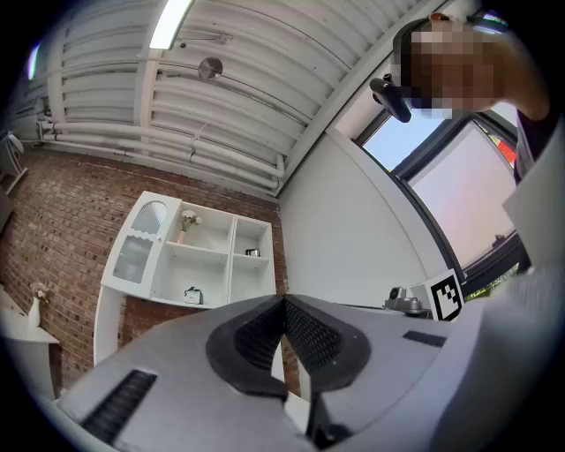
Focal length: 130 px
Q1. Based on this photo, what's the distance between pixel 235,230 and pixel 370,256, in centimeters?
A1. 92.8 centimeters.

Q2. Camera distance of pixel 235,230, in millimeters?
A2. 966 millimeters.

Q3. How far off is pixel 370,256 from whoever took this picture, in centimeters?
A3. 69.9 centimeters.

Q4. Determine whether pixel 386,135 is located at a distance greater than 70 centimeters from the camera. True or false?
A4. True.

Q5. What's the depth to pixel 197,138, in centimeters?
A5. 108.0 centimeters.

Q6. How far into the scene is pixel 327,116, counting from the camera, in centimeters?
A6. 119.7 centimeters.

